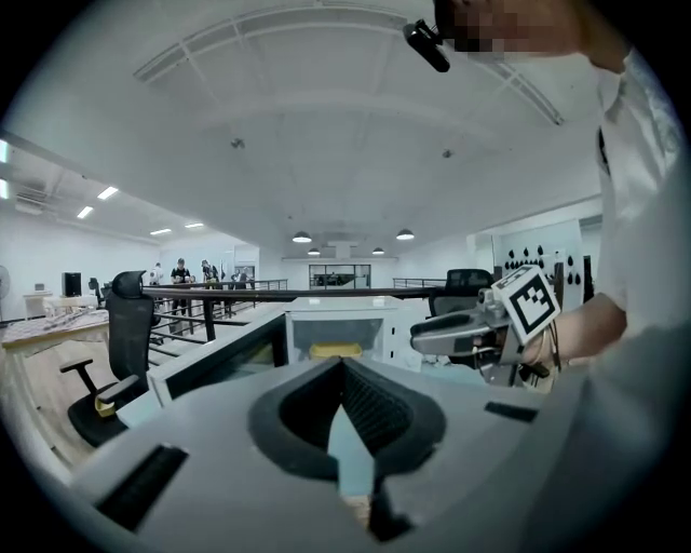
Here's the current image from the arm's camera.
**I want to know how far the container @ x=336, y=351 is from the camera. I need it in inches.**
21.9

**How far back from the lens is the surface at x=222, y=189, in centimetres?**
239.6

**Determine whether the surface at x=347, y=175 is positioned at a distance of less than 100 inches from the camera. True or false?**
false

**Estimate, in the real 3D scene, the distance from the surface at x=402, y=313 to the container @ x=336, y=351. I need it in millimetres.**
272

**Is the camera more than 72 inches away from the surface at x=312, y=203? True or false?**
true

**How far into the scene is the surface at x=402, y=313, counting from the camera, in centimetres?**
46.7

